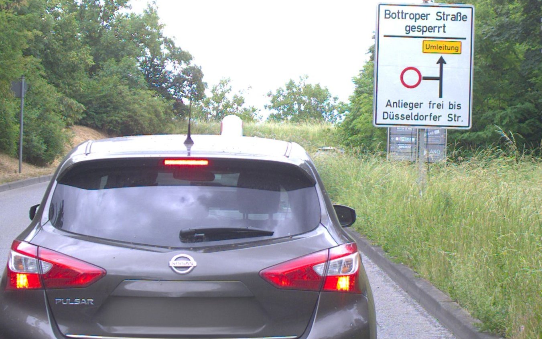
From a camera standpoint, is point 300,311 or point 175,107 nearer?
point 300,311

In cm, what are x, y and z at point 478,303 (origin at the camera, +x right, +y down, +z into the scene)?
(147, 95, 979)

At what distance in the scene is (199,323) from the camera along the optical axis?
229 inches

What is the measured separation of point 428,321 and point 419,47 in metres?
11.0

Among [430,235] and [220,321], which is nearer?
[220,321]

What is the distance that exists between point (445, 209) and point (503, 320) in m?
6.73

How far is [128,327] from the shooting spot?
5.75 meters

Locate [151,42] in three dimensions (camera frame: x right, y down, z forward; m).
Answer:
(-6.87, -7.23, 78.69)

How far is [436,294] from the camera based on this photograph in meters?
12.5

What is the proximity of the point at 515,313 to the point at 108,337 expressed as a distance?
4601 millimetres

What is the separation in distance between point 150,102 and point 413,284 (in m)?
58.4

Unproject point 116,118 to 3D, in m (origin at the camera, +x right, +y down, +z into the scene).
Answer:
(-8.04, -2.60, 71.32)

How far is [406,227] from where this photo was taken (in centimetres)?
1684

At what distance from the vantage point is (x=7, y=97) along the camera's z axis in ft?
126

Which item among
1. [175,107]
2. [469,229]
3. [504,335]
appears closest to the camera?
[504,335]

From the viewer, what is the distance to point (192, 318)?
582 centimetres

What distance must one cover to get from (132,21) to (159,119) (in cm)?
679

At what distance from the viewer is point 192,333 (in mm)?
5857

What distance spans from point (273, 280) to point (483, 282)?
169 inches

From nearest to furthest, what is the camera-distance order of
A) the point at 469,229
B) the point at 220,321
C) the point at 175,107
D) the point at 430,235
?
the point at 220,321 → the point at 469,229 → the point at 430,235 → the point at 175,107

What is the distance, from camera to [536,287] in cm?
910

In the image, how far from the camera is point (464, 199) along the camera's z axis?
15657 mm

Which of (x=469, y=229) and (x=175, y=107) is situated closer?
(x=469, y=229)
